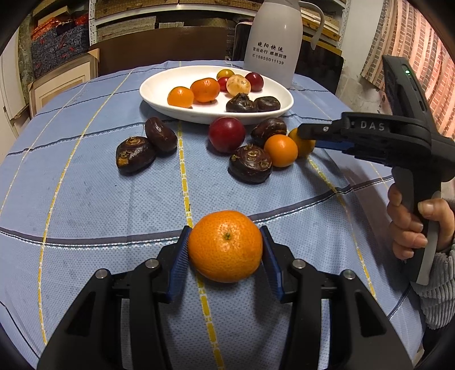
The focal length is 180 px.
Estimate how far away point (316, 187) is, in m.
0.176
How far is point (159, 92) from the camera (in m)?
0.258
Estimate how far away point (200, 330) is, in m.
0.085
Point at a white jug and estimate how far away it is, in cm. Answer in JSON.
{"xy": [272, 53], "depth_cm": 30.7}
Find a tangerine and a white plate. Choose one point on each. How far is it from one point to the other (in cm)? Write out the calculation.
Tangerine: pixel (225, 243), depth ≈ 9.1 cm
White plate: pixel (153, 90), depth ≈ 24.8 cm
Offset across the image ≈ 22.9 cm
Depth offset = 24.8 − 9.1 = 15.7 cm
Straight-line distance = √(offset across the image² + depth offset²) = √(22.9² + 15.7²) = 27.8 cm
